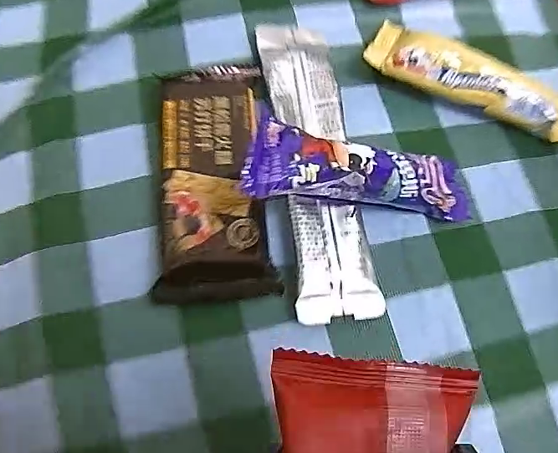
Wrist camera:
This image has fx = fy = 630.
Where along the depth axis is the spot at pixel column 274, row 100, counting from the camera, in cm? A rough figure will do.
30

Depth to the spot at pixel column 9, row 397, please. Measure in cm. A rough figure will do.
24

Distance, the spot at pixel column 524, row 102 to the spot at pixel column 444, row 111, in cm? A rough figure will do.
4

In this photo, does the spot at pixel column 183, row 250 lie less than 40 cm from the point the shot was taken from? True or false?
true

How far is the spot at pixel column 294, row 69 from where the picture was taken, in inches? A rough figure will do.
12

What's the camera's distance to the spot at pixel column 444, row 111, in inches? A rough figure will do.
12

